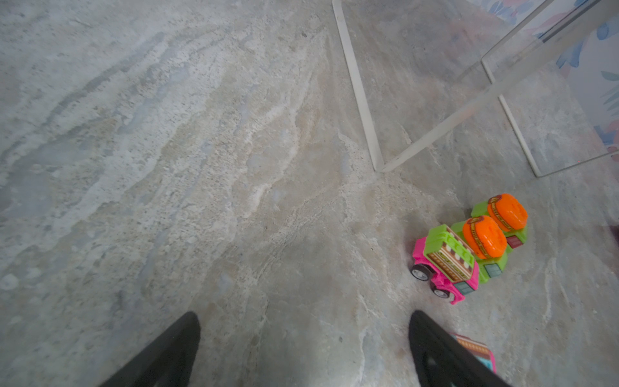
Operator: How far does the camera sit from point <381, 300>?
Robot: 15.5 centimeters
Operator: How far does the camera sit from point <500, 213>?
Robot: 19.2 centimeters
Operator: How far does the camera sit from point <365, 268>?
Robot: 15.8 centimeters
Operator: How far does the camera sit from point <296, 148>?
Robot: 17.0 centimeters
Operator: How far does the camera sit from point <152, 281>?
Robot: 11.1 centimeters
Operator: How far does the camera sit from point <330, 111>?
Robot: 19.5 centimeters
